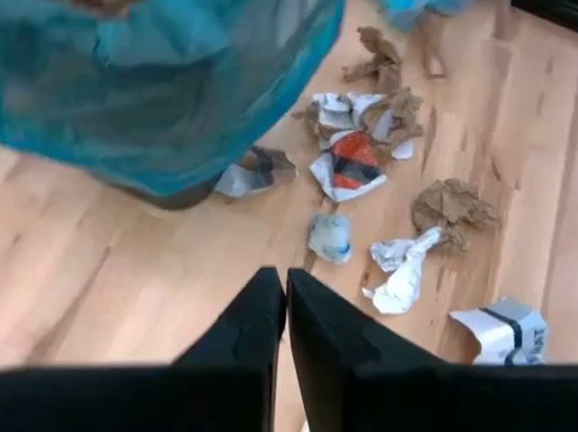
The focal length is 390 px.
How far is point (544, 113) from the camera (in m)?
0.487
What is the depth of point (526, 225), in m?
0.423
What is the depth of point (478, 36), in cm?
52.2
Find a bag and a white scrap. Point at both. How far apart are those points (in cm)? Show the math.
Bag: pixel (142, 94), depth ≈ 17.2 cm
White scrap: pixel (398, 254), depth ≈ 37.4 cm
Gap across the image ≈ 20.9 cm
Depth gap = 37.4 - 17.2 = 20.2 cm
Straight-line distance = √(gap across the image² + depth gap²) = √(20.9² + 20.2²) = 29.1 cm
